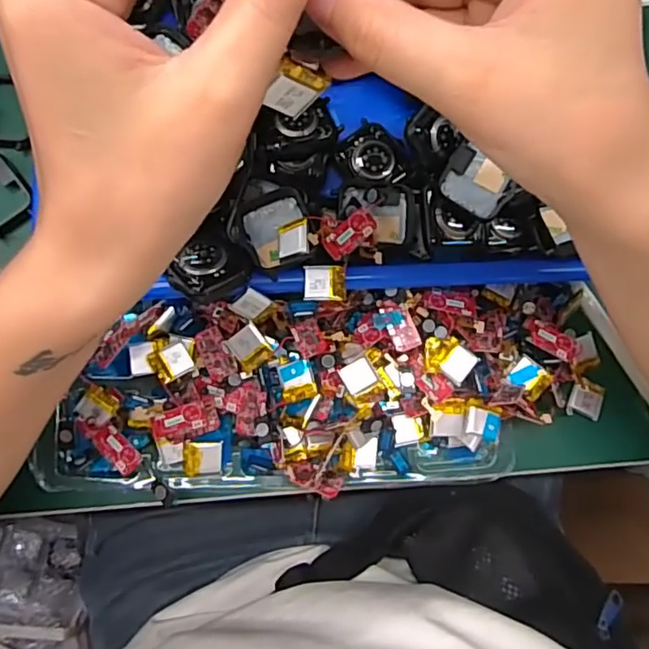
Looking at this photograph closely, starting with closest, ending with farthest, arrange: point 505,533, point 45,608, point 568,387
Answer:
point 568,387
point 505,533
point 45,608

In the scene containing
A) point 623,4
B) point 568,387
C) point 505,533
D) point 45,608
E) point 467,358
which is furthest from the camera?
point 45,608

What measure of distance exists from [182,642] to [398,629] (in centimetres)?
12.4

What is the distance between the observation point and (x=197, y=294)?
291 mm

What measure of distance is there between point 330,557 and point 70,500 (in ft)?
0.680

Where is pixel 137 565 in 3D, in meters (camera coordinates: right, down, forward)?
(-0.159, 0.205, 0.503)

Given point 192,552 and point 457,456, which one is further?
point 192,552

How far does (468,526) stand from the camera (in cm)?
43.2

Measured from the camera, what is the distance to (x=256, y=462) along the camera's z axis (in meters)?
0.327

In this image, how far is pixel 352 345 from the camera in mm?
329

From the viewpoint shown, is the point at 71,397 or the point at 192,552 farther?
the point at 192,552

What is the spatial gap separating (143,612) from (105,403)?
25.0 centimetres

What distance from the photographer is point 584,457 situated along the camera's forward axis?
0.349 metres

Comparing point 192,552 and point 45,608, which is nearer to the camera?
point 192,552

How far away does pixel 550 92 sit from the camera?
0.532ft

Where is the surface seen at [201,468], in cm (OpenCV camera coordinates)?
(-6.7, 7.9, 32.5)

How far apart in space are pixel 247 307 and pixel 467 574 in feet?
0.861

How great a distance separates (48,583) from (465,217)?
2.567ft

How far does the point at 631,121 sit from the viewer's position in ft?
0.567

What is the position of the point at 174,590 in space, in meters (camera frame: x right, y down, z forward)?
(-0.122, 0.216, 0.481)

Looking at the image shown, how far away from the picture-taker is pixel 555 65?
16.0 centimetres

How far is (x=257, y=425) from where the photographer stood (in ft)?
1.060

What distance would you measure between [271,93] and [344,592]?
0.303 metres
